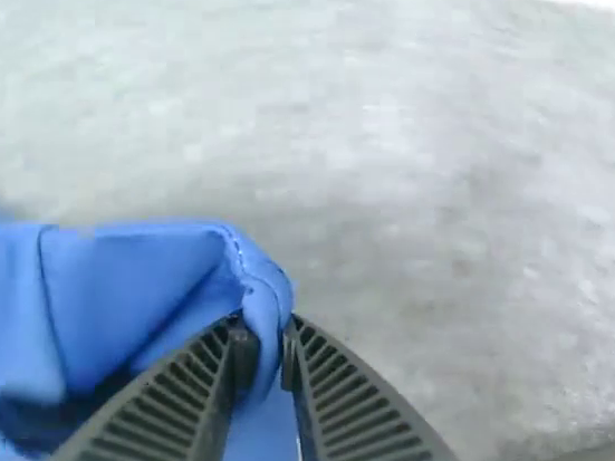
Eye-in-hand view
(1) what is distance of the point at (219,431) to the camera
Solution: 3.9 inches
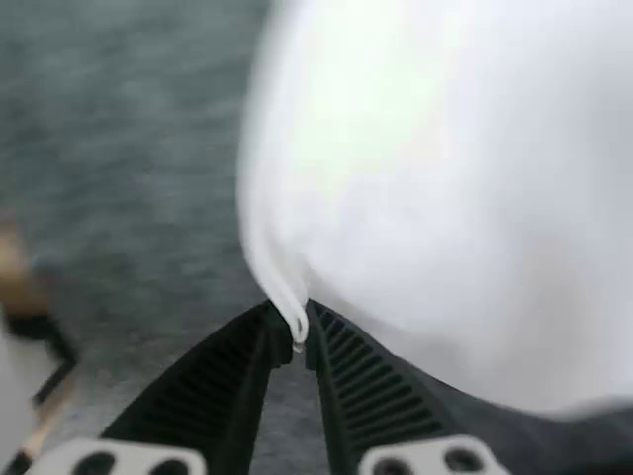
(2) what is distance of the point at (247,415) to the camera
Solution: 3.6 inches
